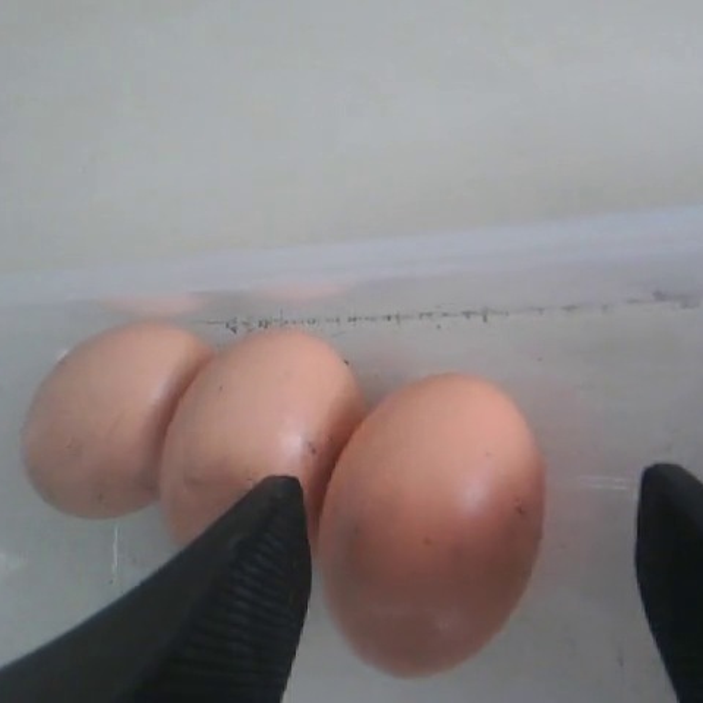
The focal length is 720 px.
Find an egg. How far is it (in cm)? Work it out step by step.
Location: (431, 520)
Endpoints: (394, 674), (469, 377)
Size in the image = √((469 - 394)² + (674 - 377)²) = 306 px
Actual size ≈ 5.5 cm
Depth = focal length × actual size / size in the image = 720 × 5.5 / 306 = 12.9 cm
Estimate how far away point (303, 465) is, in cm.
13.7
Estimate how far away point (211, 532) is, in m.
0.10
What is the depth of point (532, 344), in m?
0.17
